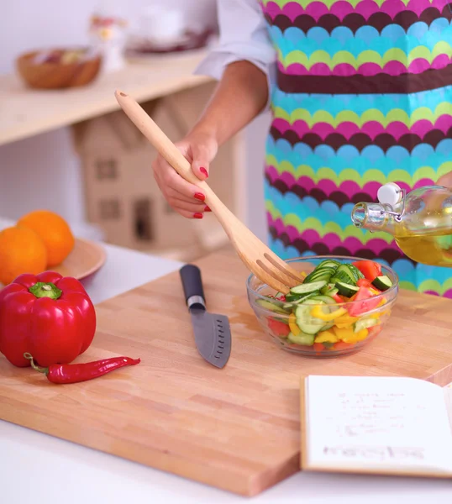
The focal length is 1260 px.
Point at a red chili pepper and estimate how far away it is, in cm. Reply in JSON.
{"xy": [81, 369], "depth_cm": 143.7}
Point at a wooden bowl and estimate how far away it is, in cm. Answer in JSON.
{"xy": [59, 68], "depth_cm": 284.0}
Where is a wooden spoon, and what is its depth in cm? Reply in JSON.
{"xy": [223, 213], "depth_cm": 152.4}
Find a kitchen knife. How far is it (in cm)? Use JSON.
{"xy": [205, 320], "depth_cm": 156.0}
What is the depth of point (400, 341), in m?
1.50
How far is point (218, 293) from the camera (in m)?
1.67
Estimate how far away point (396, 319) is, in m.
1.56
